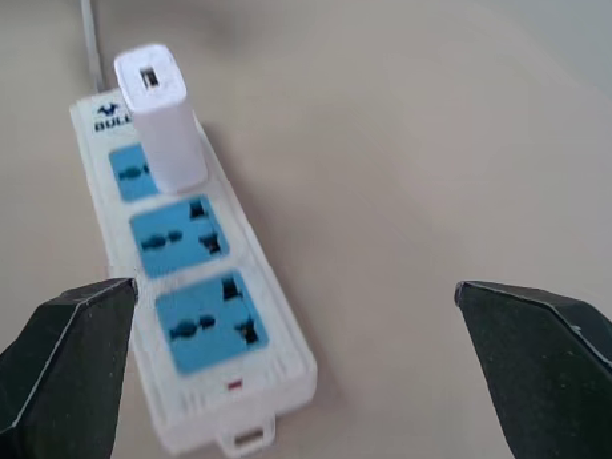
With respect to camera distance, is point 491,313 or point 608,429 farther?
point 491,313

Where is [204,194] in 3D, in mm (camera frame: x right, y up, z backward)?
(-43, 15, -219)

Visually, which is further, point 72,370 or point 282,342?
point 282,342

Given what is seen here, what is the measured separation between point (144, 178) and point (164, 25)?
0.170m

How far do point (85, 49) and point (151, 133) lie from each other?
0.581 ft

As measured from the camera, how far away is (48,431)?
5.9 centimetres

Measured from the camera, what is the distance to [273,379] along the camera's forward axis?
171 mm

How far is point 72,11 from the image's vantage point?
1.160 feet

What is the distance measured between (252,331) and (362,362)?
0.052 m

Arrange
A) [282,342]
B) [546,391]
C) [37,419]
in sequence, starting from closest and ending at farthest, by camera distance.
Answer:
[37,419]
[546,391]
[282,342]

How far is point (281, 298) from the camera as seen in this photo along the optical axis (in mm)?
191

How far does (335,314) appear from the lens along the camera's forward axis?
221 mm

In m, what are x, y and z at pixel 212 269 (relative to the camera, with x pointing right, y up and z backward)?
(-0.035, -0.015, -0.197)

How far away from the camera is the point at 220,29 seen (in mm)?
347

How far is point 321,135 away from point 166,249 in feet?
0.406

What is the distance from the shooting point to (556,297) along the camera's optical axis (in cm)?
8.3

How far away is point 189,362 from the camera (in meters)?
0.173

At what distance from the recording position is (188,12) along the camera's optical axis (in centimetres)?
35.7

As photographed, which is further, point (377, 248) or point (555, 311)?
point (377, 248)

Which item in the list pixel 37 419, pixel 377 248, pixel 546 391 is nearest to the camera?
pixel 37 419

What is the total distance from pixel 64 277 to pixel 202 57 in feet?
0.555

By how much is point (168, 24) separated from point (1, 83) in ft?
0.369

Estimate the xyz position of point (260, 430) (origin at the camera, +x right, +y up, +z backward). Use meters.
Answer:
(-0.016, -0.072, -0.186)
